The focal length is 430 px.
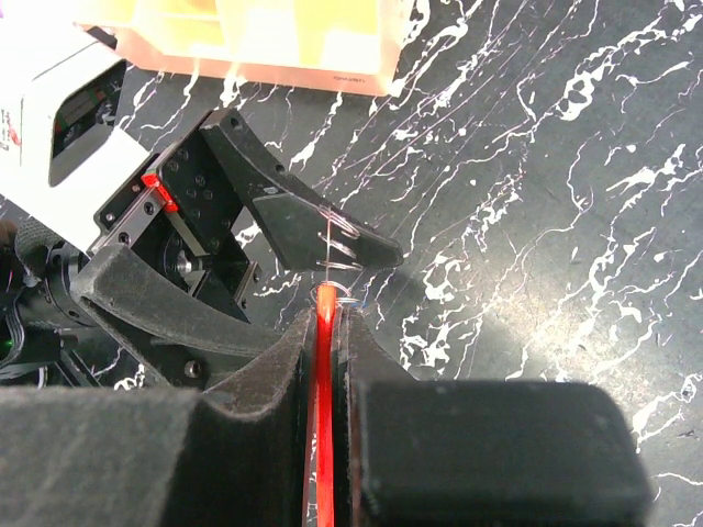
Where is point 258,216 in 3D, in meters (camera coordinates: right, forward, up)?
(-0.053, 0.244, 0.029)

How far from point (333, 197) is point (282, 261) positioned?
0.563 ft

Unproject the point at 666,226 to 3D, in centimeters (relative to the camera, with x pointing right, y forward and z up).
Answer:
(24.5, 33.3, 3.2)

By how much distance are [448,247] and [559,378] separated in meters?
0.14

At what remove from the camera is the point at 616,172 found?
348mm

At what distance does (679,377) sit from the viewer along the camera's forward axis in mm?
318

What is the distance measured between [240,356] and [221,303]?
5.3cm

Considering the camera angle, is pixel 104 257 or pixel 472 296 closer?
pixel 104 257

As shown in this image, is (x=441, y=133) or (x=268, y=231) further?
(x=441, y=133)

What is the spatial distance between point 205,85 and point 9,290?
36.6 centimetres

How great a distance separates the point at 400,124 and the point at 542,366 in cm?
25.0

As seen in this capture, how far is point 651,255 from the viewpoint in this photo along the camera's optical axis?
1.094 feet

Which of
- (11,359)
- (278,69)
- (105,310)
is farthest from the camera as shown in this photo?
(278,69)

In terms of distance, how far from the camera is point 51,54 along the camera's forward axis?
5.44 inches

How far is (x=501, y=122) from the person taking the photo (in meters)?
0.38

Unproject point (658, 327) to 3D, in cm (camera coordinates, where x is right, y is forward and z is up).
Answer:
(23.4, 32.6, -4.6)

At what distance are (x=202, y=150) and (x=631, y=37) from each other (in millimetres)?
366

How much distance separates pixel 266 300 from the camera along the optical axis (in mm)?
432

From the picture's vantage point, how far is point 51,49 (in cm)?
13.9

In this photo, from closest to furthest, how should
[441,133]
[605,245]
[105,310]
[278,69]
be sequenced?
[105,310] → [605,245] → [441,133] → [278,69]

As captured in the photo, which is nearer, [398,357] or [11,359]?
[11,359]

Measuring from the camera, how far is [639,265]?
0.34m

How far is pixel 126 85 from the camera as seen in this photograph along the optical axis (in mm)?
529
